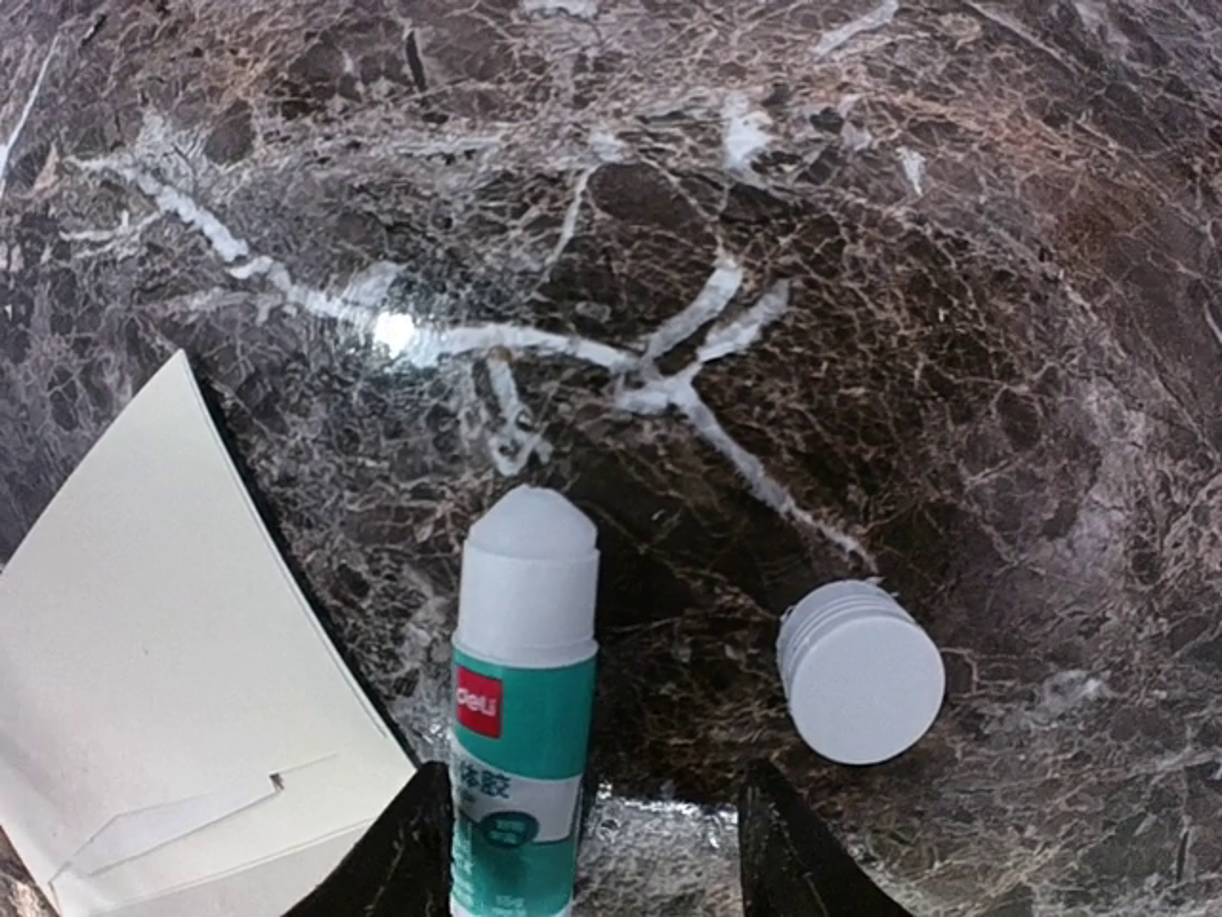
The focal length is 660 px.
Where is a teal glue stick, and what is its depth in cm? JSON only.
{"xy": [524, 639], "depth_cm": 9.2}
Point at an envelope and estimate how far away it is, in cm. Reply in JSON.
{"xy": [197, 749], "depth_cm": 13.0}
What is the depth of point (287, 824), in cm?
12.6
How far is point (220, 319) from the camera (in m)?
0.125
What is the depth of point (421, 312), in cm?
11.6
